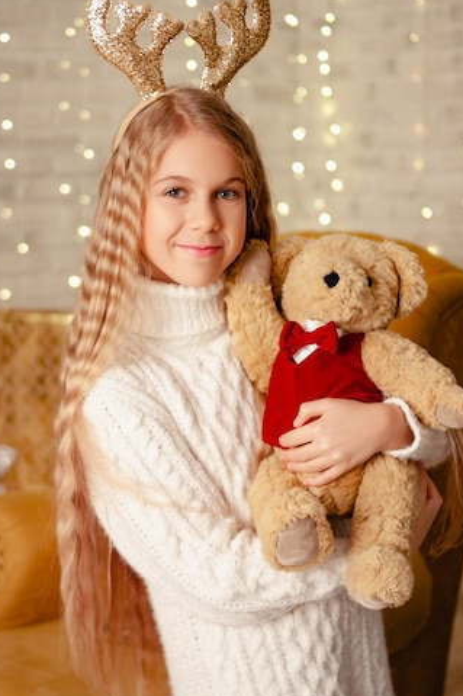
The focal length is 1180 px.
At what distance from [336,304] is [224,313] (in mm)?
211

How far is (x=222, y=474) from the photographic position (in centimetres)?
158

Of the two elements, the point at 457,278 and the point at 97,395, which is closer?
the point at 97,395

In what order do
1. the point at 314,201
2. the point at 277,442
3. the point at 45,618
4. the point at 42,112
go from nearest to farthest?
the point at 277,442
the point at 45,618
the point at 42,112
the point at 314,201

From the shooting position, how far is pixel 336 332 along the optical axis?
1.52 metres

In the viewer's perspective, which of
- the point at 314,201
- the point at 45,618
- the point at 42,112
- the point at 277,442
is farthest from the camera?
the point at 314,201

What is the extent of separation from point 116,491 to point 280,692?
1.11 feet

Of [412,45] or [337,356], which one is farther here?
[412,45]

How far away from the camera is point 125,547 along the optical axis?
159cm

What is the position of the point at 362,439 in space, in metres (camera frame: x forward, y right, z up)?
(1.49, 0.16, -0.12)

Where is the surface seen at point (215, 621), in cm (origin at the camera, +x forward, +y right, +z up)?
(156, -2, -36)

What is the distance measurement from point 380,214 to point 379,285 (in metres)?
2.35

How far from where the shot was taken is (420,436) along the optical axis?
152cm

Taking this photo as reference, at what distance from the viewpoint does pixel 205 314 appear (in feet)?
5.34

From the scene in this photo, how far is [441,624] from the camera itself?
241cm

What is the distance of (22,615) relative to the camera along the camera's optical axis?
2.26m

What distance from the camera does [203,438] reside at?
158 centimetres

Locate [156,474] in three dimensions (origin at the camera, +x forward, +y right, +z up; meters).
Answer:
(1.51, -0.10, -0.16)

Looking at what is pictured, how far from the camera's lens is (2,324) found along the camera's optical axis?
2915 millimetres

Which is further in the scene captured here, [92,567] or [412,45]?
[412,45]

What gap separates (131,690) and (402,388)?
74 centimetres

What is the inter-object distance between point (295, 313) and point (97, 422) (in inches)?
11.7

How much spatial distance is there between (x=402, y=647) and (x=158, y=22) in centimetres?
127
